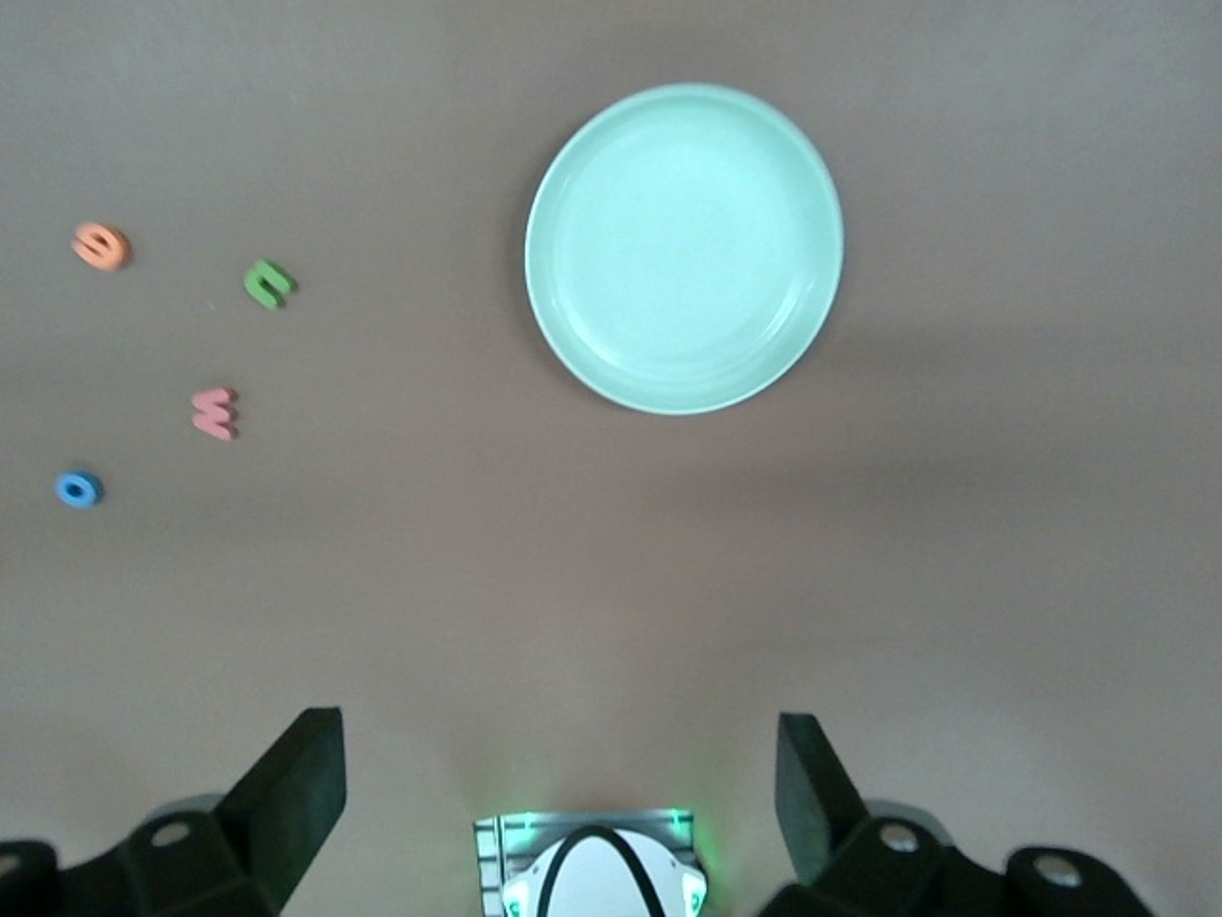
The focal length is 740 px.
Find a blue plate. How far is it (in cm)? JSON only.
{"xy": [684, 230], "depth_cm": 47.1}
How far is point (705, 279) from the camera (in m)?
0.48
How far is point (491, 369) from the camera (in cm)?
50.4
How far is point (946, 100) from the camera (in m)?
0.46
